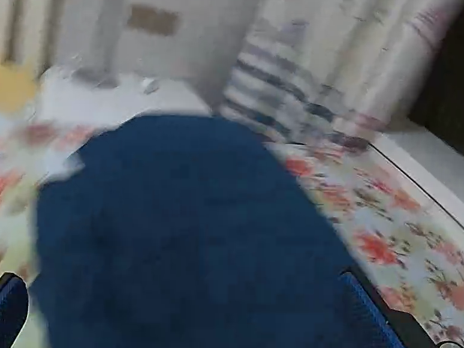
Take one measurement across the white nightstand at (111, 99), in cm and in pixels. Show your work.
Physical size ≈ 52.9 cm
Endpoints: (39, 92), (210, 110)
Size in the image = √((210 - 39)² + (110 - 92)²) = 172 px
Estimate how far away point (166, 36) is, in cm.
123.4
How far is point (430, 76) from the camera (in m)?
0.976
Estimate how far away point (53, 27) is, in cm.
110.1
